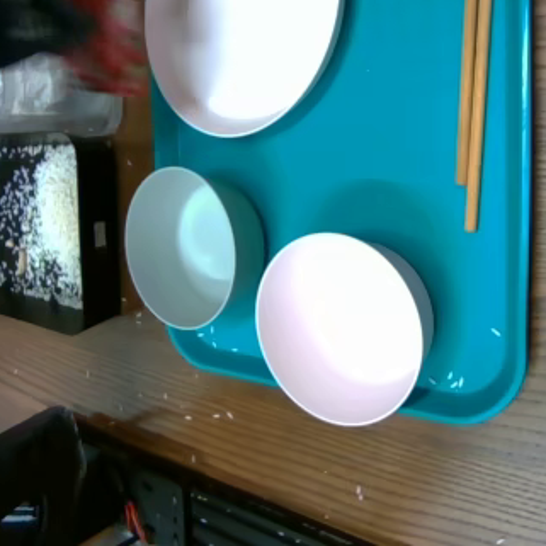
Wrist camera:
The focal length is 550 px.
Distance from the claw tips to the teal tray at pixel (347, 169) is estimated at 292 mm.
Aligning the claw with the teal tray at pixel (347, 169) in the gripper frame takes 3 mm right and 43 mm down.
